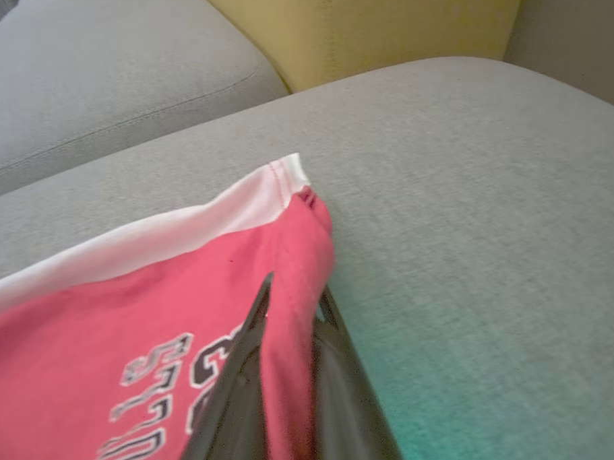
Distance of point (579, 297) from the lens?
13.6 cm
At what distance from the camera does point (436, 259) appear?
15.3 cm
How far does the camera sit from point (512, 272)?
14.6 cm
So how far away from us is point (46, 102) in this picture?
40.1 cm
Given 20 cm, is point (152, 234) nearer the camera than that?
Yes
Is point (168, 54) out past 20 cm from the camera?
Yes
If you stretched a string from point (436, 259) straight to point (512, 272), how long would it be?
3.1 cm
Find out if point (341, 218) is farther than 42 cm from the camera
No
